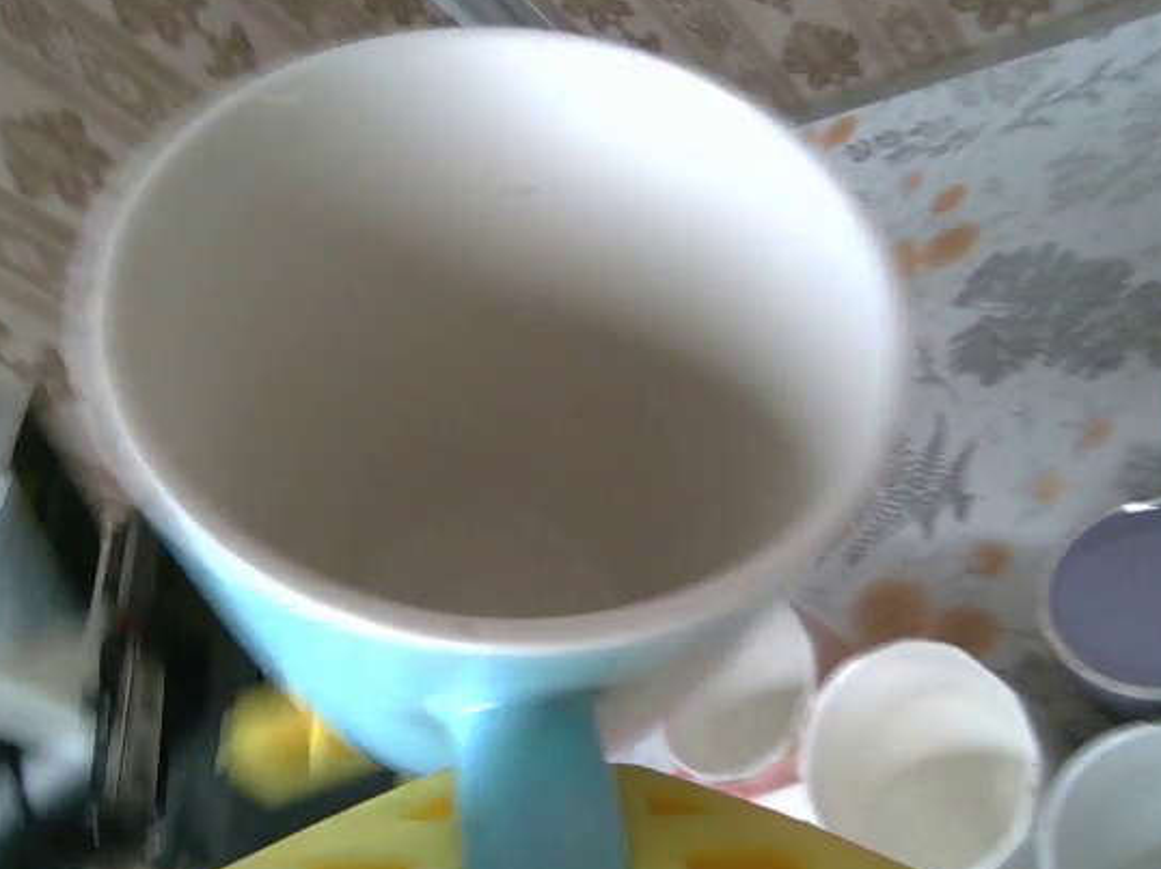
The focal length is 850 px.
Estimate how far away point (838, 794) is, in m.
0.313
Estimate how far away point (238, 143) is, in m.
0.100
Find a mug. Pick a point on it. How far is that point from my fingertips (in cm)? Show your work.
Where the fingertips would meet: pixel (547, 807), depth ≈ 9.3 cm
Mug: pixel (926, 762), depth ≈ 32.8 cm
Ahead = object depth - fingertip depth = 32.8 - 9.3 = 23.5 cm
Right of the fingertips ≈ 15.2 cm
Down from the fingertips ≈ 7.3 cm
Straight-line distance = sqrt(ahead^2 + right^2 + down^2) = sqrt(23.5^2 + 15.2^2 + 7.3^2) = 28.9 cm
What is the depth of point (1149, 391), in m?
0.393
